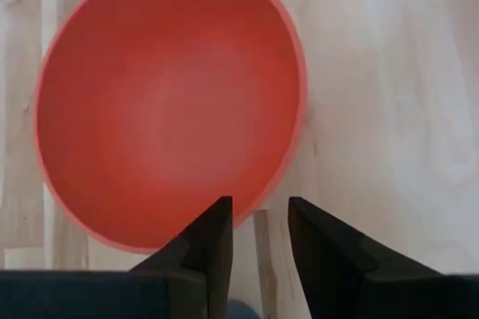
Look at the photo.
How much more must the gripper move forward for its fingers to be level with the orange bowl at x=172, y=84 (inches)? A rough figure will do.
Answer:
Estimated 5 in.
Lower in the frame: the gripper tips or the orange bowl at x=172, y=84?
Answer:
In the frame, the gripper tips appear lower than the orange bowl at x=172, y=84.
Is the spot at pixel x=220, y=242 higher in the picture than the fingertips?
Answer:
No.
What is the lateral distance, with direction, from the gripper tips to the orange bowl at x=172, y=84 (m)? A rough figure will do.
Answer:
Should be 0.05 m left.
